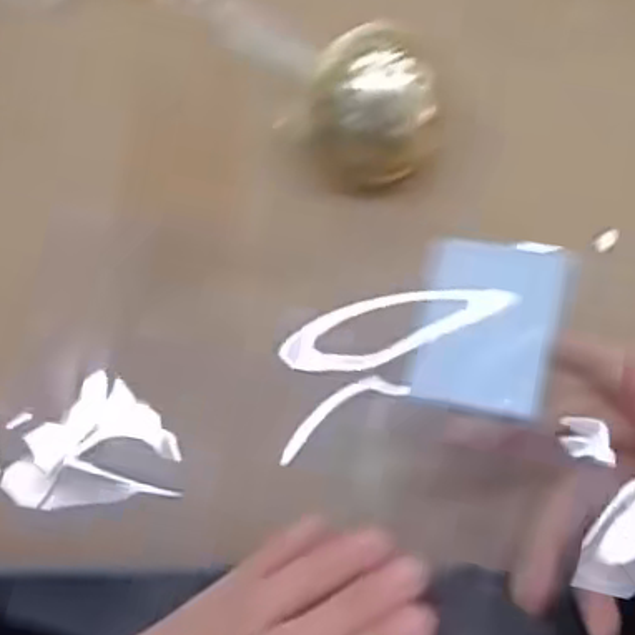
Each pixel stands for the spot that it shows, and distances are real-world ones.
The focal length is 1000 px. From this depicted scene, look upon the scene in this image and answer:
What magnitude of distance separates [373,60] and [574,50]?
0.389 ft

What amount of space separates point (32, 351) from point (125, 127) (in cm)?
10.3

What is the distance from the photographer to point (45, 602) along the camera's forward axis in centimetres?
37.2

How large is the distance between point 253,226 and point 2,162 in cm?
11.3

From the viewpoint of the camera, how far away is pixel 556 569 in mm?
319

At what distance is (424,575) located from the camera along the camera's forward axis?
0.30 meters

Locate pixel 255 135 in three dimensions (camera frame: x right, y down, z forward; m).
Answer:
(-0.026, -0.075, 0.405)

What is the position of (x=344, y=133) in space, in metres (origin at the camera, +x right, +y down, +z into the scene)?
(0.011, -0.070, 0.378)

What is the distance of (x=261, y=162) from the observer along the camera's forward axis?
408 millimetres

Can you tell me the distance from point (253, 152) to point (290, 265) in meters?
0.05

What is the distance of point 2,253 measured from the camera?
43.1 centimetres

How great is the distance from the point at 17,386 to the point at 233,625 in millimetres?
171

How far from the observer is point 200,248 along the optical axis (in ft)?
1.38

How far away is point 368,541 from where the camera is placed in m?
0.31

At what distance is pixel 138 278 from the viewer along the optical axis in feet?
1.40

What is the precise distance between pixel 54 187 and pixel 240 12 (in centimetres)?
11.2

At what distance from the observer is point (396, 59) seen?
36.3 cm

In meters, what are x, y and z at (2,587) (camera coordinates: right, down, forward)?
(-0.110, 0.093, 0.364)
